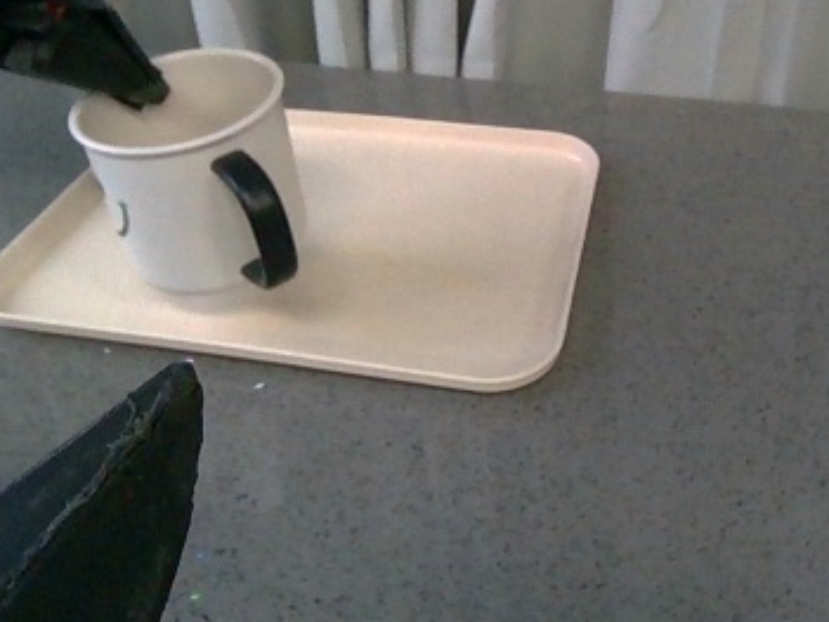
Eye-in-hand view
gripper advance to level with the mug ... 28.3 centimeters
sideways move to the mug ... Left: 14.9 centimeters
